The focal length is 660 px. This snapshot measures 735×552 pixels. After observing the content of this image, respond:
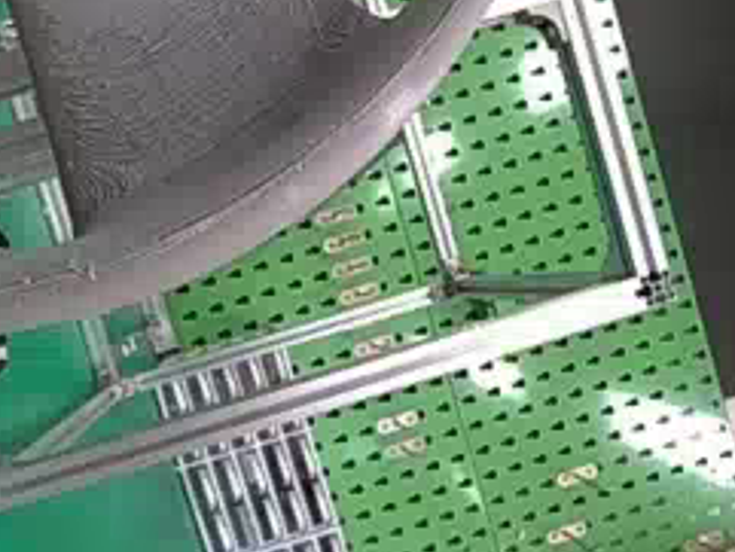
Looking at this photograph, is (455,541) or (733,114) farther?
(733,114)

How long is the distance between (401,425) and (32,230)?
2.595 ft

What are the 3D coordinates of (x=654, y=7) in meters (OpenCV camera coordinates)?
(0.552, -0.525, 1.396)

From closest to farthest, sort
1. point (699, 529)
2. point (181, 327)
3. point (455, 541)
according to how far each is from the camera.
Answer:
point (181, 327), point (455, 541), point (699, 529)

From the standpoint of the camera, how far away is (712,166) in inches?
56.18

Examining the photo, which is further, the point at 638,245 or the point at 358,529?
the point at 358,529

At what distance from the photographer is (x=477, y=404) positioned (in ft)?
4.169

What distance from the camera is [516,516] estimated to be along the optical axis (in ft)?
4.208

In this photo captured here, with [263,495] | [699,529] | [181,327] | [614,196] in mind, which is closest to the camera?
[614,196]

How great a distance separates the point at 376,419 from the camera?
48.66 inches

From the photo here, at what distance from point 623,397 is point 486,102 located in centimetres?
61.7

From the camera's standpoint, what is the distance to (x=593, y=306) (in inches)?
16.24

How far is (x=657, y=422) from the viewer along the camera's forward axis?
1333 millimetres

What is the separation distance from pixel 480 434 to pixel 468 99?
0.627 metres

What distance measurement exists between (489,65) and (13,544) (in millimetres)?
1140

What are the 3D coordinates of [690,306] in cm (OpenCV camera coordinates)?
(60.6, 6.0, 134.7)

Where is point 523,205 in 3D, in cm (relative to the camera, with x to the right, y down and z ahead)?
(28.2, -12.9, 128.6)

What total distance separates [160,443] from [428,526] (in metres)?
0.987

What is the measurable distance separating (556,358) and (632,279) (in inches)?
36.11

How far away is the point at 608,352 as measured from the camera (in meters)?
1.317

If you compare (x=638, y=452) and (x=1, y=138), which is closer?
(x=1, y=138)

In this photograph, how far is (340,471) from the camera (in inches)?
48.15

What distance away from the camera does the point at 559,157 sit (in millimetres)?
1299
